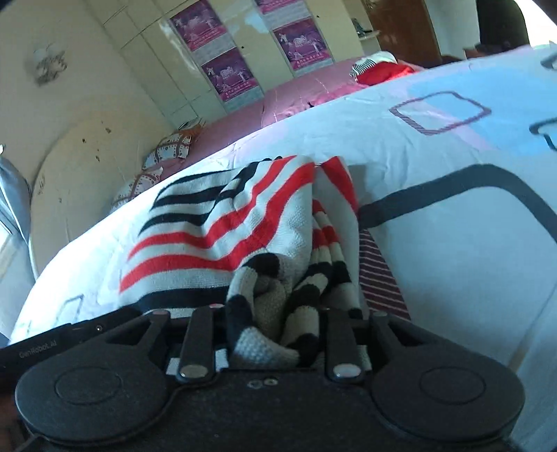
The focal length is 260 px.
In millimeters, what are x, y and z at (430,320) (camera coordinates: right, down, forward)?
(86, 44, 123)

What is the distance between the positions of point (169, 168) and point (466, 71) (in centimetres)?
155.0

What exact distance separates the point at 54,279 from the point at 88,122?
140.4 cm

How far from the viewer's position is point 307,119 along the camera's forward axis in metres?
0.374

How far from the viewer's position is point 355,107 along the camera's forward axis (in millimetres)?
339

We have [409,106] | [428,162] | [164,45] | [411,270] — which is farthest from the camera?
[164,45]

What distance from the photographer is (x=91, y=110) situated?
4.641 feet

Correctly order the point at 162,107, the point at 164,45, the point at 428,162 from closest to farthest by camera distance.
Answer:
the point at 428,162
the point at 164,45
the point at 162,107

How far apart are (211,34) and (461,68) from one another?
243.7 centimetres

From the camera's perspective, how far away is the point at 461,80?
0.270 m

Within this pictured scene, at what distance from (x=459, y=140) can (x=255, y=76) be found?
8.340 feet

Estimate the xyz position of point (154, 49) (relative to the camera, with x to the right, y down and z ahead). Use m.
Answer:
(-1.188, -1.879, 1.851)

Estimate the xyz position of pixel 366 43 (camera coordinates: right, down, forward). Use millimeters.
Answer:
(999, -2173, 2139)

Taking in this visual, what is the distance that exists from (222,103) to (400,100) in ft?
8.216

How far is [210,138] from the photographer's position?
167.1 centimetres

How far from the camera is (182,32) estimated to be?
1.775m

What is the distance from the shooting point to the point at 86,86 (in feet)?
4.478

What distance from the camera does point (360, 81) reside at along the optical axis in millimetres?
1083

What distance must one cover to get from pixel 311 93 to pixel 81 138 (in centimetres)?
146.8

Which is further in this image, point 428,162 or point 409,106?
point 409,106

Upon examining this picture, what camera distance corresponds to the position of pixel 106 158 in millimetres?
1456

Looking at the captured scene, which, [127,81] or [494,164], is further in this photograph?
[127,81]
